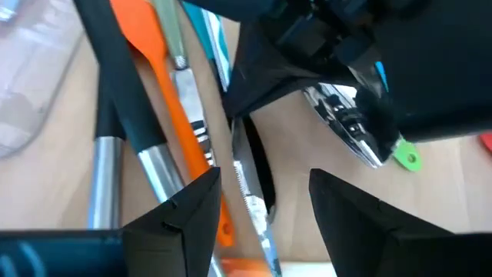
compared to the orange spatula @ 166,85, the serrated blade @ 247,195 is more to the right in this shot.
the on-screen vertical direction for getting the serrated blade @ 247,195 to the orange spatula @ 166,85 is up
